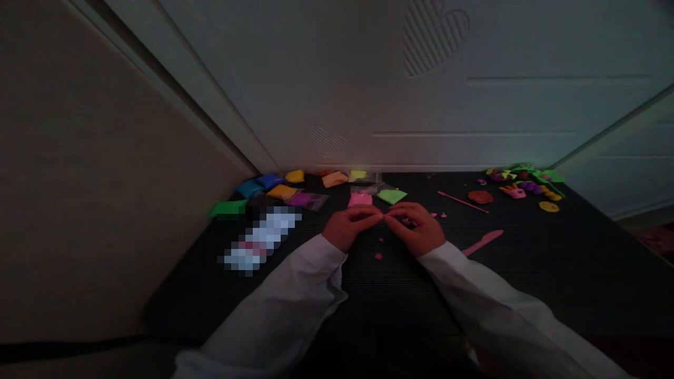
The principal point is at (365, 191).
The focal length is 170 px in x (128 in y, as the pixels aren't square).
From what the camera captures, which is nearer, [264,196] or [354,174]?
[264,196]

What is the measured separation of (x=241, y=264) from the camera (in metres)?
0.290

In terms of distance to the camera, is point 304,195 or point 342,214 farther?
point 304,195

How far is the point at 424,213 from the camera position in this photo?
0.807ft

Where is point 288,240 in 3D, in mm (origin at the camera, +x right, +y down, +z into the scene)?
(-139, 118, 301)

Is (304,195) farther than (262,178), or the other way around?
(262,178)

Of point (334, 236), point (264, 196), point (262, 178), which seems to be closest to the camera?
point (334, 236)

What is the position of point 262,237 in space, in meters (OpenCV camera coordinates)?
(-0.187, 0.114, 0.305)

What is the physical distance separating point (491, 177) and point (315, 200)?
1.388 ft

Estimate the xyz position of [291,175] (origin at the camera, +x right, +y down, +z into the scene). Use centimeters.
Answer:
(-17.9, -5.0, 41.0)

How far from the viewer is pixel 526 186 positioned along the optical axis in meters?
0.380

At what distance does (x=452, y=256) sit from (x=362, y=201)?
0.200 m

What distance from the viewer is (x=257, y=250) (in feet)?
0.982

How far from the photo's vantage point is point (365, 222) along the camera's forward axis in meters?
0.242

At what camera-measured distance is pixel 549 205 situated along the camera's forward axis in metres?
0.343

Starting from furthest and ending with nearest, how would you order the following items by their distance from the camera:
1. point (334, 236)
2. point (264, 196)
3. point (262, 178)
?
point (262, 178)
point (264, 196)
point (334, 236)

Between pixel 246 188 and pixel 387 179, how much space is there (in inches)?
12.94

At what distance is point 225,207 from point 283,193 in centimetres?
12.5

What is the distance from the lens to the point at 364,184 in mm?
399

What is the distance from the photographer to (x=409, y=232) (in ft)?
0.753

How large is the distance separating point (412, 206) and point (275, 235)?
253 millimetres

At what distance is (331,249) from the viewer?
226mm

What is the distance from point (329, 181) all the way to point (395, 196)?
0.538 feet
